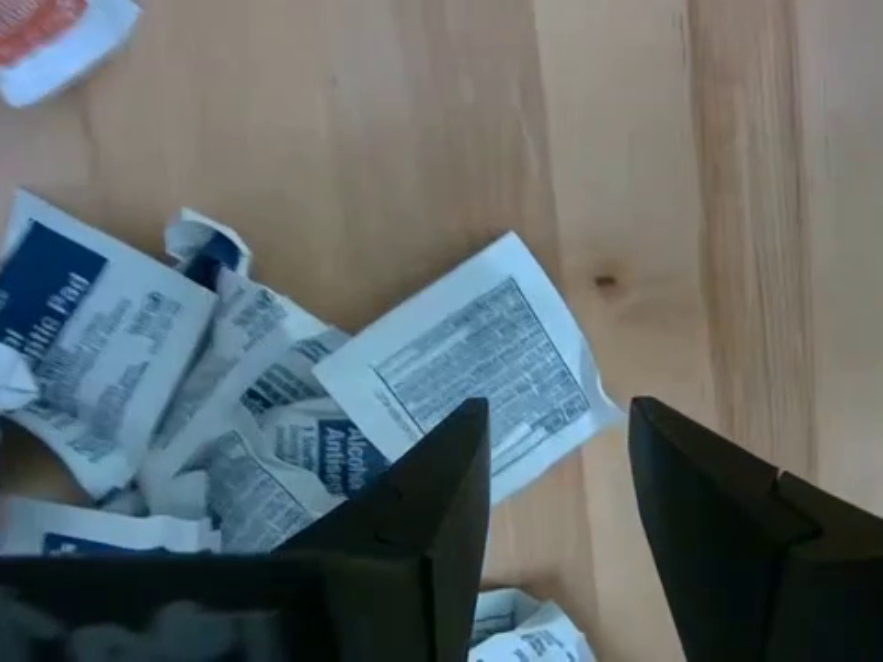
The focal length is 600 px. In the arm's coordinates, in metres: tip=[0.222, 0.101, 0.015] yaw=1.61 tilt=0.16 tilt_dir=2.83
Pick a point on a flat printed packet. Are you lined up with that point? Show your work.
Flat printed packet: at (477, 365)
Where the gripper would land: (558, 381)
Error right in the picture: about -0.019 m
Error up in the picture: about 0.005 m
Picture right, in the arm's axes = (cos(yaw), sin(yaw)) = (cos(1.61), sin(1.61)) = (-0.039, 0.999)
Picture up, in the arm's axes = (-sin(yaw), cos(yaw)) = (-0.999, -0.039)
Move = error right * picture right + error up * picture up = -0.019 * (-0.039, 0.999) + 0.005 * (-0.999, -0.039) = (-0.004, -0.019) m
Goal = tip + move = (0.222, 0.101) + (-0.004, -0.019) = (0.218, 0.082) m
Length of the move = sqrt((-0.004)^2 + (-0.019)^2) = 0.019 m
Lined up (within 0.02 m)? 0.019 < 0.02, so yes
